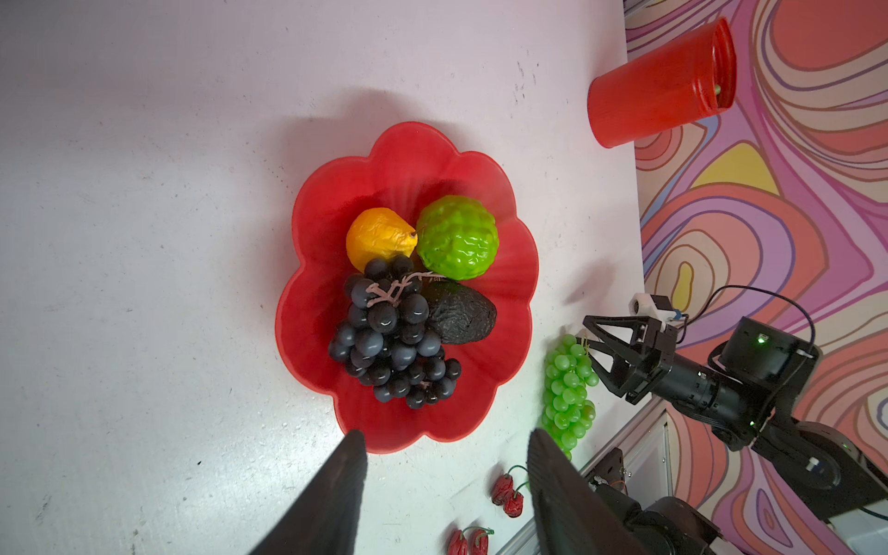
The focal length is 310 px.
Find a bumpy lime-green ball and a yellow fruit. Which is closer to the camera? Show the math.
Bumpy lime-green ball: at (458, 245), depth ≈ 25.9 cm
Yellow fruit: at (380, 236), depth ≈ 23.2 cm
Depths: 23.2 < 25.9
Closer: yellow fruit
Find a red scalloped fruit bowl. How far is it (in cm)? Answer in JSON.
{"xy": [414, 168], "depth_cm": 27.4}
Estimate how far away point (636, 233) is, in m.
0.579
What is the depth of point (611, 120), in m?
0.466
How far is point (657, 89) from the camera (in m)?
0.407
